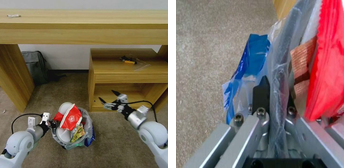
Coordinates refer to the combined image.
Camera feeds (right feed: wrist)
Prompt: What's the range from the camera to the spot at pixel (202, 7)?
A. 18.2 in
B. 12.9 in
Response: A

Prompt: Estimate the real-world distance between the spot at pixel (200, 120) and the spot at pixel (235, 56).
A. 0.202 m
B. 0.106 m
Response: A

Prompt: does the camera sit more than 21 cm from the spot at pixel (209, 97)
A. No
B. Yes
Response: B

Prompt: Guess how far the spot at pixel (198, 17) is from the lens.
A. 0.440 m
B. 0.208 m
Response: A

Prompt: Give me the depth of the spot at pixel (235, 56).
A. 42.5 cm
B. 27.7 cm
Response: A

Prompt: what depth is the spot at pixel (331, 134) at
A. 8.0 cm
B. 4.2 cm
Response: A

